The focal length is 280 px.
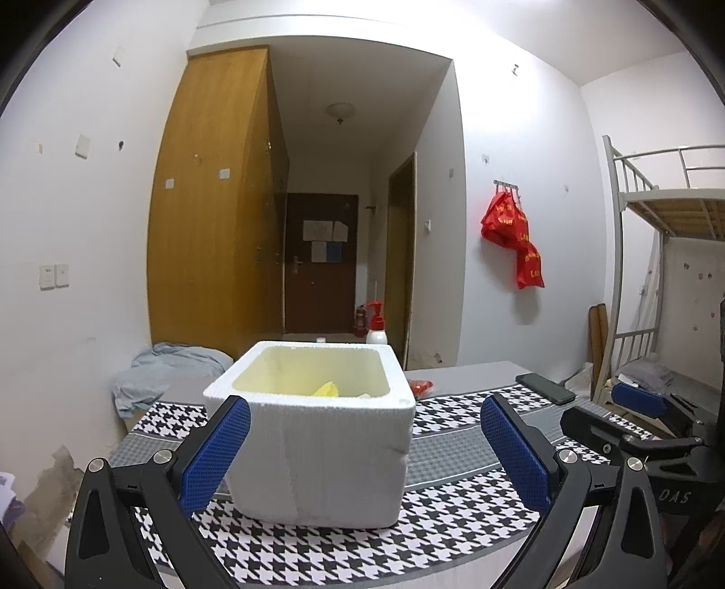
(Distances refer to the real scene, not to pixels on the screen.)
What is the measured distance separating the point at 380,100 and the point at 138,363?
272.6 cm

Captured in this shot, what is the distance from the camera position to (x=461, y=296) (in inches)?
60.96

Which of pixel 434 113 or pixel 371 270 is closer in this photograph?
pixel 434 113

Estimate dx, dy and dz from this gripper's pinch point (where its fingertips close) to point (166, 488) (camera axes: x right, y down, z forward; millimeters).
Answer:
(-54, 12, -80)

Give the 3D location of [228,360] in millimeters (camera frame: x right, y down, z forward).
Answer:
(-732, 243, 1365)

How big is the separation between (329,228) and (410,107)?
2.120 metres

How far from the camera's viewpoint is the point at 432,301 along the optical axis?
1923mm

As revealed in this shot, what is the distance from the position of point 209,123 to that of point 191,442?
71.24 inches

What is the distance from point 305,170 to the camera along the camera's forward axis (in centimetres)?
360.9

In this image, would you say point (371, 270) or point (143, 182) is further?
point (371, 270)

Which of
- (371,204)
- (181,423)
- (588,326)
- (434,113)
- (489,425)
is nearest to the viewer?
(489,425)

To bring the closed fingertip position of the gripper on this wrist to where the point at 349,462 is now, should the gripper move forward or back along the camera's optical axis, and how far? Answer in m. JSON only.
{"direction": "forward", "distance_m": 0.081}

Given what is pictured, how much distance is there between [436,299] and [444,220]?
542 mm

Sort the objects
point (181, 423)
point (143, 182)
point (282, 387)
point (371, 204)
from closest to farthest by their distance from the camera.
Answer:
point (282, 387), point (181, 423), point (143, 182), point (371, 204)

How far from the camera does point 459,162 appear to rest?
1.450 meters

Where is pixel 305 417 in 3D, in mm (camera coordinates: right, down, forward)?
(-46, 78, 201)

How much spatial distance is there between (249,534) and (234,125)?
1.763 m

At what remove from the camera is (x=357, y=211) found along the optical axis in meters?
3.856

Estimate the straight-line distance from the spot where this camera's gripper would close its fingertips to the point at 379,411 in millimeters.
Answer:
83

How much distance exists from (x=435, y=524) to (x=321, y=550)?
4.91 inches

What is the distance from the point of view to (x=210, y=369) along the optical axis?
1189mm

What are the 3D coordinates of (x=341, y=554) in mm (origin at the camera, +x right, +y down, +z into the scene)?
(-22, 232, 197)

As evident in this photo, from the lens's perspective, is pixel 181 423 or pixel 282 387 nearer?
pixel 282 387

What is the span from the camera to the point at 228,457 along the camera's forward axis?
0.086 m

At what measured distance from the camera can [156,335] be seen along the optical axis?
52.10 inches

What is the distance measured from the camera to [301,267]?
3.856 metres

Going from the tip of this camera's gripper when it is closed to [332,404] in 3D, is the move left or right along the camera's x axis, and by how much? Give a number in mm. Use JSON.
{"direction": "left", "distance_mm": 24}
